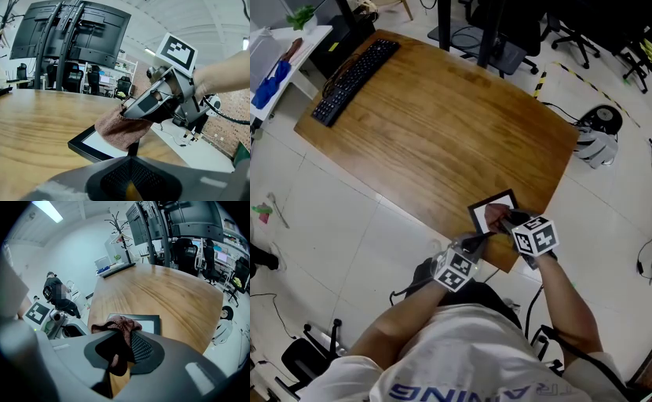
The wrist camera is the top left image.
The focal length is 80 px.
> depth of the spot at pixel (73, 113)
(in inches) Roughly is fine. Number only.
9
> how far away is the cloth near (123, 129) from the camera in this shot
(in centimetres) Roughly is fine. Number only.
13
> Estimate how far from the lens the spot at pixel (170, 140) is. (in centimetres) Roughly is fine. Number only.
148
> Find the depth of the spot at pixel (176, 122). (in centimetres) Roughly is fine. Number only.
244
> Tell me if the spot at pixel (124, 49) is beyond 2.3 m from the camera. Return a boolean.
True
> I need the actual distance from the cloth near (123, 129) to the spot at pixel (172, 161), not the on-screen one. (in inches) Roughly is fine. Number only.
5
